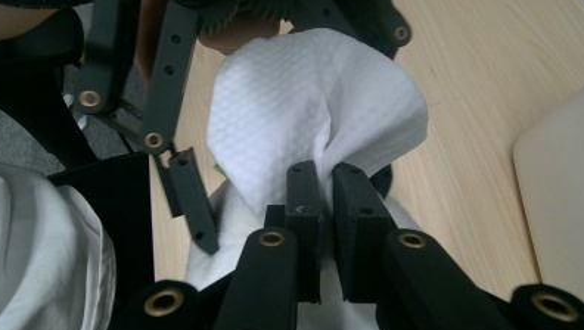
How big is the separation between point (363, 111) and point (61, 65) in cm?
39.7

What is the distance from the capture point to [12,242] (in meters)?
0.334

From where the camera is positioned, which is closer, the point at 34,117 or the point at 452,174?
the point at 452,174

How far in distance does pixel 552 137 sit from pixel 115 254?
48.4 centimetres

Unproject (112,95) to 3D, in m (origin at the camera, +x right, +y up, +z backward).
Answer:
(-0.061, 0.024, -0.107)

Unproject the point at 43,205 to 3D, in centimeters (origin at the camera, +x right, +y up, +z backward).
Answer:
(-28.5, -4.6, -36.3)

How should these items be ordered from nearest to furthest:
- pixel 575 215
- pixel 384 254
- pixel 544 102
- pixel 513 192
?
pixel 384 254 → pixel 575 215 → pixel 513 192 → pixel 544 102

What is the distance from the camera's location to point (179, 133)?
35.4 cm

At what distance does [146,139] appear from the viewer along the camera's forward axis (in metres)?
0.111

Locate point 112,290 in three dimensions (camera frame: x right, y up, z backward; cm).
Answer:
(-20.2, -14.2, -35.8)

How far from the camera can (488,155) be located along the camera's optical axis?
348 mm

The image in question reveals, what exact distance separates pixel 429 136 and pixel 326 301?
31.4 cm

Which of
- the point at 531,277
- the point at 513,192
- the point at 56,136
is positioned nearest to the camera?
the point at 531,277

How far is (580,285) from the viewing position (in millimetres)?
251

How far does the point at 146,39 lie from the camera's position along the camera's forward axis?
123 mm

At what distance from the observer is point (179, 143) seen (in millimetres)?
350

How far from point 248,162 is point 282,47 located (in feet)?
0.133

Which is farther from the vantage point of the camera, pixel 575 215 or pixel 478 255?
pixel 478 255

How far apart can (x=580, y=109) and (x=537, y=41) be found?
21.2 cm

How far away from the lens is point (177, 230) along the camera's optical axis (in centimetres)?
31.4

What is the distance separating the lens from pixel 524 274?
0.983 feet

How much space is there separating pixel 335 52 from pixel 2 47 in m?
0.410

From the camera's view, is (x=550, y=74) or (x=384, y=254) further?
(x=550, y=74)
